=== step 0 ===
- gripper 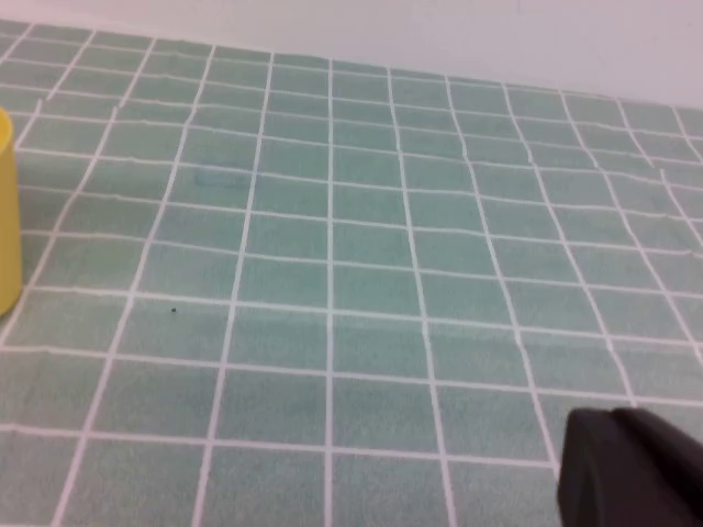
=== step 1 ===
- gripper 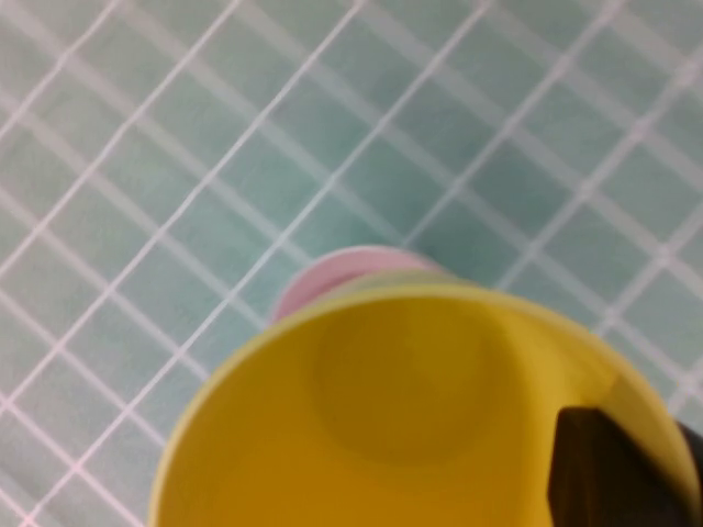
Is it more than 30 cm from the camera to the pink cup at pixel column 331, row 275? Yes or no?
no
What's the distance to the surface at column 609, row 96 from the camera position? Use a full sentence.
The estimated depth of the surface at column 609, row 96 from the camera is 32.7 cm.
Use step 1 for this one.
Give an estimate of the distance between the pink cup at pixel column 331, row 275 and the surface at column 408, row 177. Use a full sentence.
The estimated distance from the surface at column 408, row 177 to the pink cup at pixel column 331, row 275 is 11.8 cm.
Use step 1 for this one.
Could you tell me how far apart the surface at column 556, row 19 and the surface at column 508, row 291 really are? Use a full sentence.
Taking depth into account, the surface at column 556, row 19 and the surface at column 508, row 291 are 13.6 cm apart.
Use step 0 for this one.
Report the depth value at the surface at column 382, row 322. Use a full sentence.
The z-distance from the camera to the surface at column 382, row 322 is 33.2 cm.
